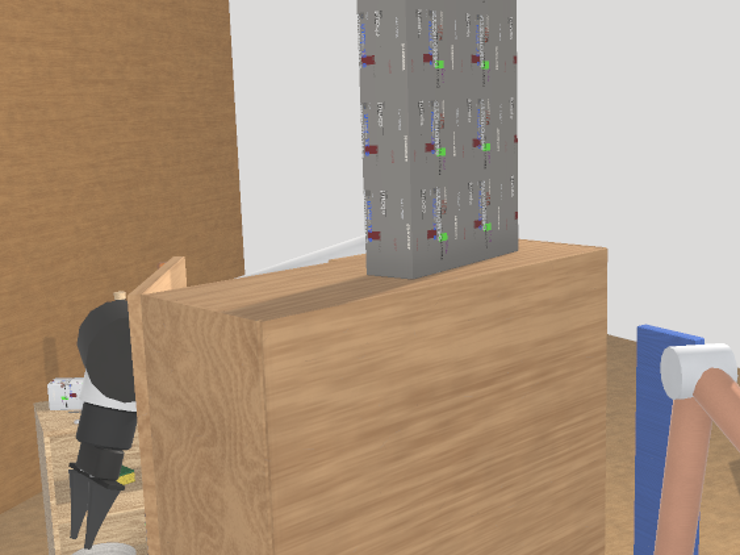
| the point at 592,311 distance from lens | 1076 mm |
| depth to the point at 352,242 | 1296 mm |
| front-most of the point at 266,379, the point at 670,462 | The point at 266,379 |
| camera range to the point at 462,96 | 975 mm |
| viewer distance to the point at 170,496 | 921 mm |
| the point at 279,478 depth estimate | 805 mm |
